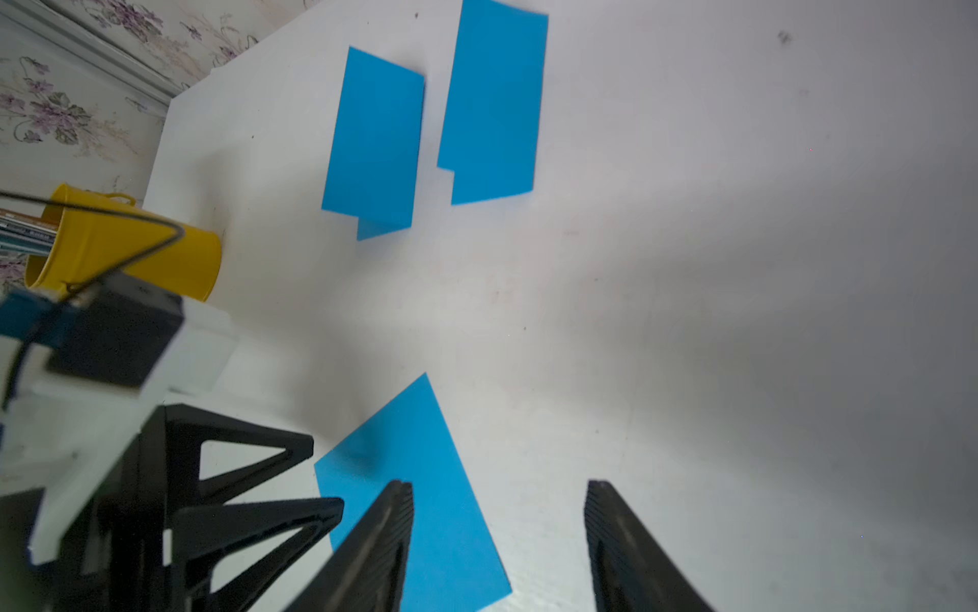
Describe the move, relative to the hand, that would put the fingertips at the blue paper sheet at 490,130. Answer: Left: 0.3 cm, up: 8.2 cm and forward: 16.8 cm
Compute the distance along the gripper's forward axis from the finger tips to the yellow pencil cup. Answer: Approximately 22.9 cm
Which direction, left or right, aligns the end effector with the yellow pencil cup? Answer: Left
